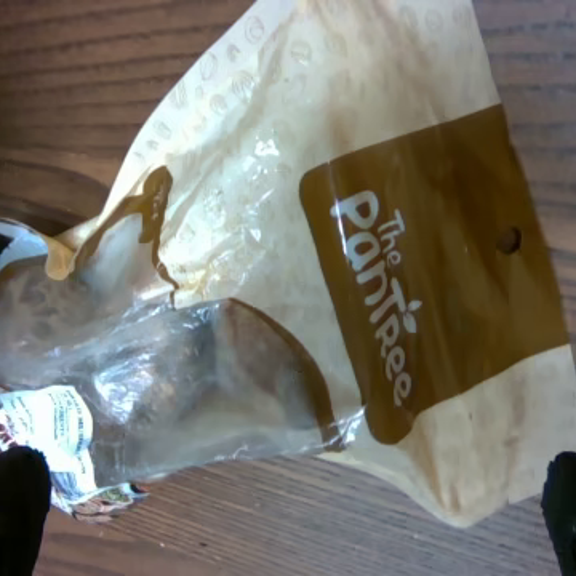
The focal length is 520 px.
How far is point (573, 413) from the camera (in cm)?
15.0
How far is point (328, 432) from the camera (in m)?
0.129
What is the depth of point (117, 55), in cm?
16.7
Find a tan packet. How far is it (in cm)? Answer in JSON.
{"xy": [348, 218], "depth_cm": 11.9}
